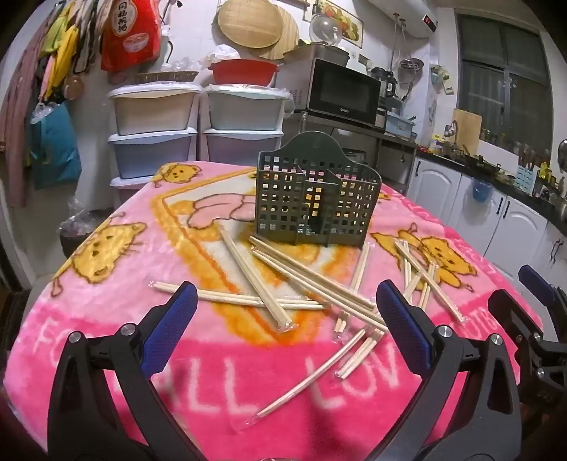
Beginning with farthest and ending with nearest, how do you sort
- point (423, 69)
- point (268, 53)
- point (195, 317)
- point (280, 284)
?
1. point (423, 69)
2. point (268, 53)
3. point (280, 284)
4. point (195, 317)

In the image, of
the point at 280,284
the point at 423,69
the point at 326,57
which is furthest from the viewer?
the point at 423,69

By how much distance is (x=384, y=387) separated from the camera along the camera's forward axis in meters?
0.13

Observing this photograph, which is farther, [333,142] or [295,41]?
[295,41]

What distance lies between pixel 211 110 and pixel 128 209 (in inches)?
21.08

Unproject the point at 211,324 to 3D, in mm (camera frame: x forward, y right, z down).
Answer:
(182, -67, 92)

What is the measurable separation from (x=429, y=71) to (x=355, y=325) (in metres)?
2.34

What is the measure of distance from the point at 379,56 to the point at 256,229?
6.483 feet

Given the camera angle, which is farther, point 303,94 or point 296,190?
point 303,94

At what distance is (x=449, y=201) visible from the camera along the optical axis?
4.329 feet

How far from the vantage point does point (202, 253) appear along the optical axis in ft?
0.92

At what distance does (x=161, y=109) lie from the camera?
1.979 ft

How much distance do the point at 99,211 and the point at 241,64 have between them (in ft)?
3.19

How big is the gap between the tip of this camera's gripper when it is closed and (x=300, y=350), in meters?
0.09

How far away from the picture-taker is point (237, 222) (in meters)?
0.37

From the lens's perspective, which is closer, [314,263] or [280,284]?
[280,284]

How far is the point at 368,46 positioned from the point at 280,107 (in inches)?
49.52

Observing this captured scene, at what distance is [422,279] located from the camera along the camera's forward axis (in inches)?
10.67

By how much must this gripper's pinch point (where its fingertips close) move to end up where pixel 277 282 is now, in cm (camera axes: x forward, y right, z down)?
(11.9, -0.6, 3.1)

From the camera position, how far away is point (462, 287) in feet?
0.84

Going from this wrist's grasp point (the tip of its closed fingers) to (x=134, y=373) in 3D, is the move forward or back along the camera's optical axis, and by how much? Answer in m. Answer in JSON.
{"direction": "back", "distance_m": 0.088}

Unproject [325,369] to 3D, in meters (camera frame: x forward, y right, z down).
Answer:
(0.144, 0.033, 0.113)

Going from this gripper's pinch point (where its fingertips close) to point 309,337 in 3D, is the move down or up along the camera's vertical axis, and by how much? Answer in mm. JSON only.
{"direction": "down", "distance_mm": 68}

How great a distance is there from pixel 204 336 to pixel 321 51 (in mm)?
1114

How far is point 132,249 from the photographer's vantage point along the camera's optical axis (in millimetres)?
260

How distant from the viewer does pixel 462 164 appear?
3.974ft

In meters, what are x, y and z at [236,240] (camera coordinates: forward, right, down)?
(0.319, -0.068, 0.021)
